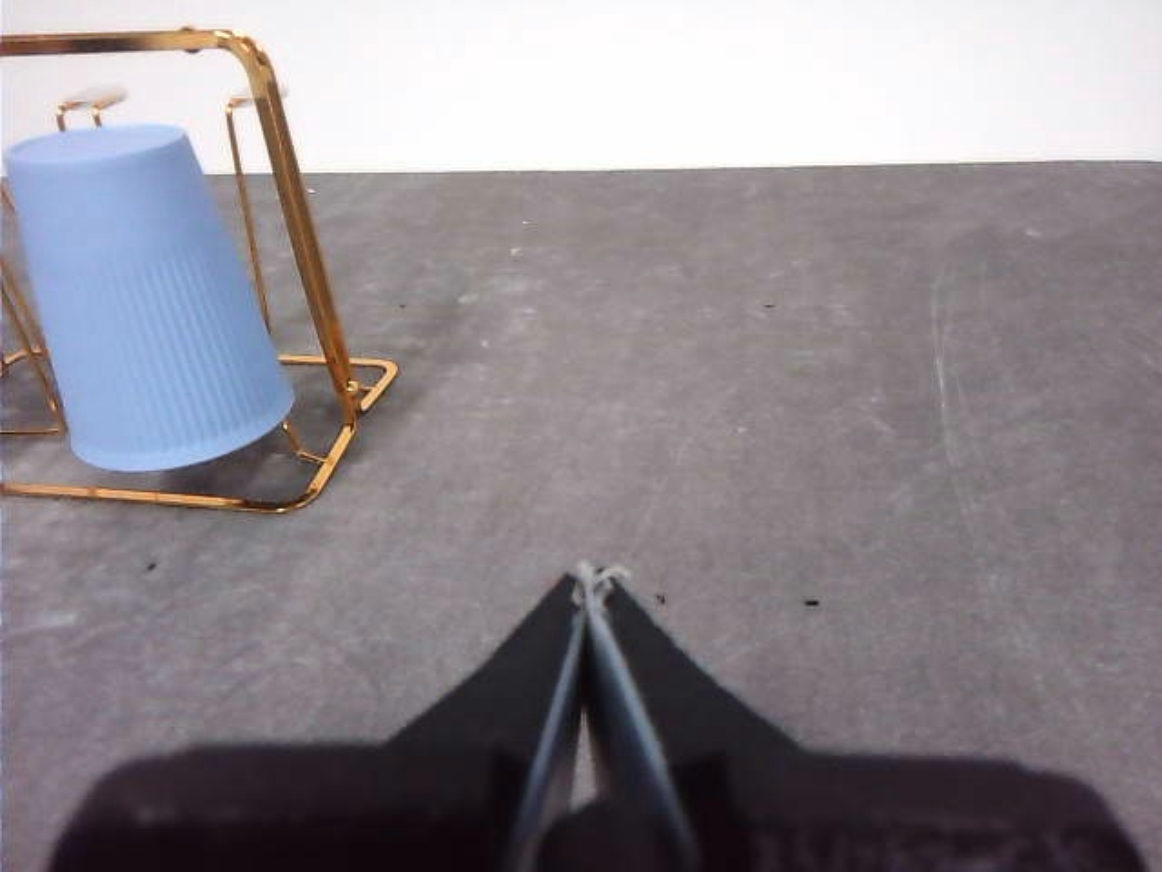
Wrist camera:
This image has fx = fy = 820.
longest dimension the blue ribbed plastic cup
About 4.6 inches.
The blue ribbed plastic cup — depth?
11.3 inches.
